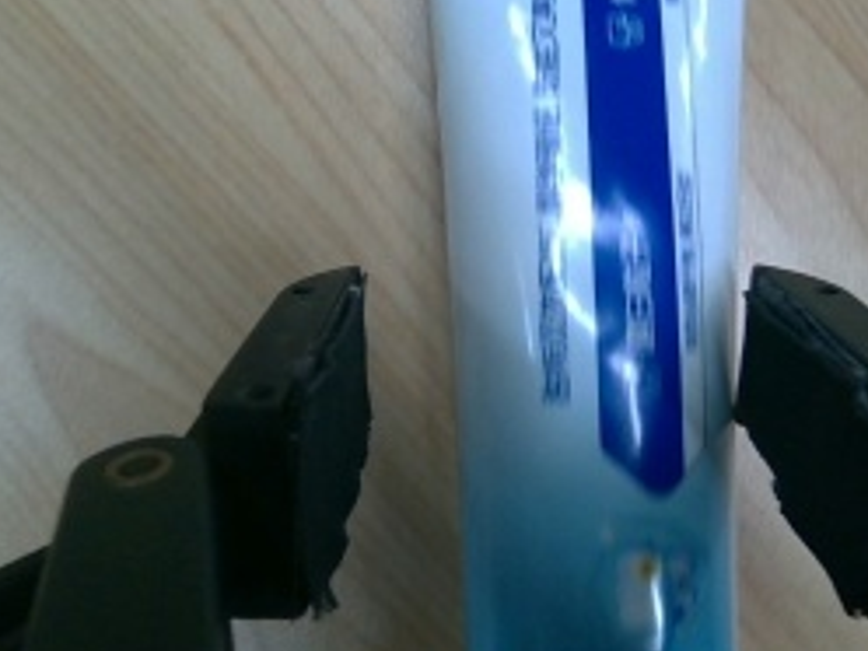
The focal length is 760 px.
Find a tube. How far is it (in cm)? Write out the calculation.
Pixel: (589, 295)
Opposite edges: (449, 280), (736, 280)
Size in the image = 736 - 449 = 287 px
True size ~ 3.5 cm
Distance from the camera = focal length * true size / size in the image = 760 * 3.5 / 287 = 9.3 cm
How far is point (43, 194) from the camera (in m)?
0.126
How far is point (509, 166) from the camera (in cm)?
10.6
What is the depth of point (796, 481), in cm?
8.4
